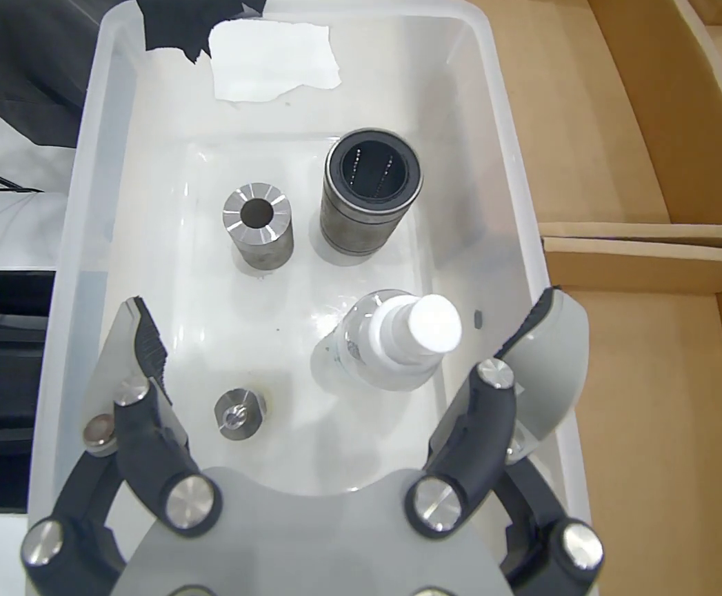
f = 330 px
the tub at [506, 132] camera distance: 15.1 cm.
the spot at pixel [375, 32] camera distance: 16.8 cm.
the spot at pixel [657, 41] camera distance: 25.9 cm.
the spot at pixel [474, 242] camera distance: 18.0 cm.
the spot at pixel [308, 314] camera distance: 22.0 cm.
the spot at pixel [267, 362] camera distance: 21.0 cm.
